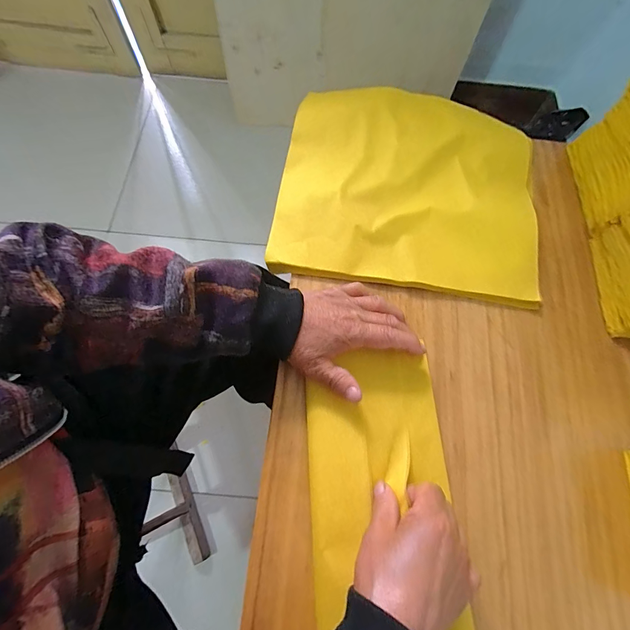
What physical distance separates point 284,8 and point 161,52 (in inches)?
15.93

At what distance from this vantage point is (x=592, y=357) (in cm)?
36.3

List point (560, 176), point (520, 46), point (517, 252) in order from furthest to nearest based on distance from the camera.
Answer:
point (520, 46) → point (560, 176) → point (517, 252)

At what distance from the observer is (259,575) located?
0.941ft

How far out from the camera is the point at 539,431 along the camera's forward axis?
1.105 ft

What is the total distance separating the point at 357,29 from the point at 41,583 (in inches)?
43.08

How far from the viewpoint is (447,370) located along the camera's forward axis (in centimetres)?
35.6

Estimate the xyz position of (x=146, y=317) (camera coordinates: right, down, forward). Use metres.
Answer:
(-0.133, 0.002, 0.273)

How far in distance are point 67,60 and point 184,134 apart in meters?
0.373

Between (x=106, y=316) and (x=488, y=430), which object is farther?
(x=488, y=430)

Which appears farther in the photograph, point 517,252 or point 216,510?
point 216,510

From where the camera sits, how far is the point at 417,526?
240 millimetres

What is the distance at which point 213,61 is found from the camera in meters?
1.003

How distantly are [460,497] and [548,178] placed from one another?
0.414 metres

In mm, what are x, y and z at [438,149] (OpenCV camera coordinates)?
(155, -208, 439)

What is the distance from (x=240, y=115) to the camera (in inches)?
41.22

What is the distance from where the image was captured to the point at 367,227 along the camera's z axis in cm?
39.6

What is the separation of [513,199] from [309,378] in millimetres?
318

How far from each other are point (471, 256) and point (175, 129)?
0.977 metres

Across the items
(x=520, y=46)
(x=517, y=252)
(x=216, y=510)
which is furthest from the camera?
(x=520, y=46)

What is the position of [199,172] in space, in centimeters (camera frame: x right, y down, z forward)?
(-38.2, -47.3, 115.7)

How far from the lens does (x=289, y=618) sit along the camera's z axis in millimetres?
276
